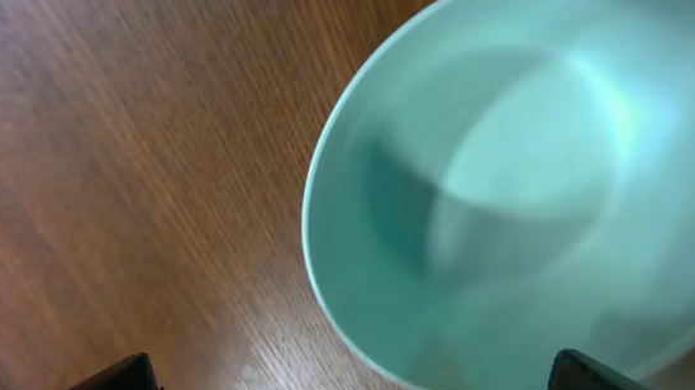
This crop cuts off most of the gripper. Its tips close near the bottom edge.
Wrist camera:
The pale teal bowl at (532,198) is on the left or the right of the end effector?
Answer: Right
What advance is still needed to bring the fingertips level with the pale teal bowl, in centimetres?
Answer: 6.7 cm
